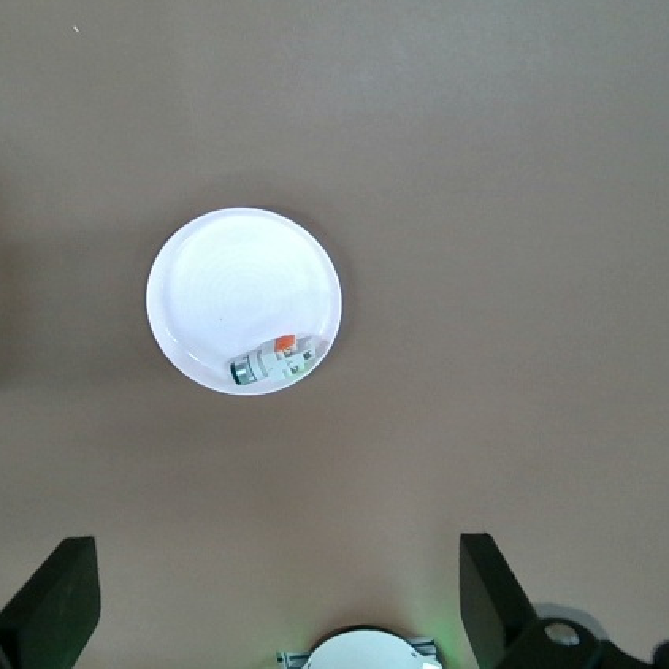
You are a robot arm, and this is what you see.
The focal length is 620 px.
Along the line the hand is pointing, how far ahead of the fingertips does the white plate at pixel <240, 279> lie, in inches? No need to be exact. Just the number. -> 17
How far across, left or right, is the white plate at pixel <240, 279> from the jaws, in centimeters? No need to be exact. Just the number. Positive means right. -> -6
